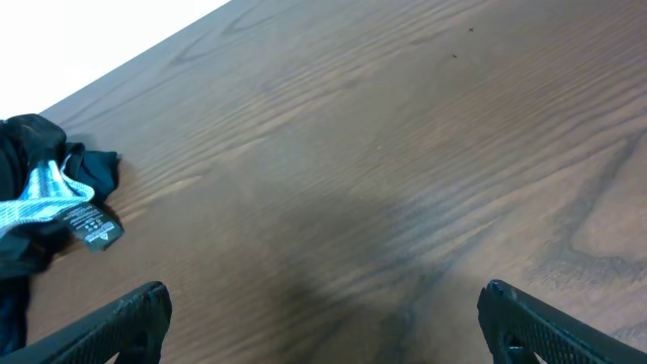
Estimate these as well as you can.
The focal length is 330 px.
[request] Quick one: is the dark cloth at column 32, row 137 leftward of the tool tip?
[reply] Yes
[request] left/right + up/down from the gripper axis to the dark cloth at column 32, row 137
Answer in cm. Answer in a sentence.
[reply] You'd move 29.2 cm left and 3.0 cm down.
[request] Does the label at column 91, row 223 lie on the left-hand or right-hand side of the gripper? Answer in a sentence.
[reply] I'm going with left.
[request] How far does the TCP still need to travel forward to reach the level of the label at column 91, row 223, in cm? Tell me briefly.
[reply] 17.3 cm forward.
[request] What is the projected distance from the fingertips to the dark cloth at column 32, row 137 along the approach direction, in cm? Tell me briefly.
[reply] Roughly 23.9 cm.
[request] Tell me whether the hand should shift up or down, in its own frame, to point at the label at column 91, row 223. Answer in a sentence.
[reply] Shift down.
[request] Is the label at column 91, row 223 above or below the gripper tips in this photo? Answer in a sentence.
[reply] The label at column 91, row 223 appears above the gripper tips in the photo.
